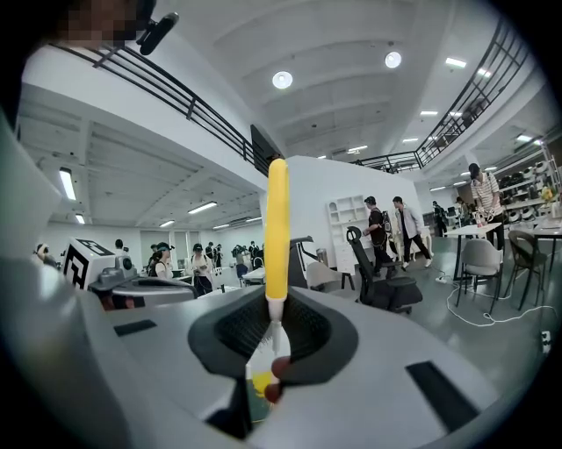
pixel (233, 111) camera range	286 cm
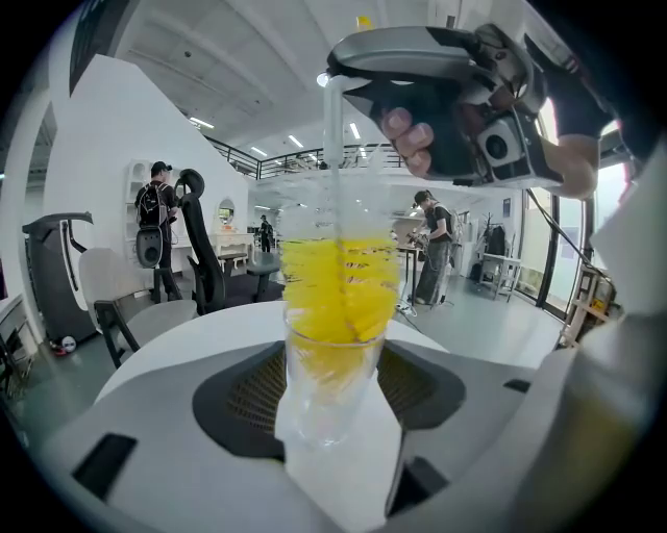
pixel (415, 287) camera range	187 cm
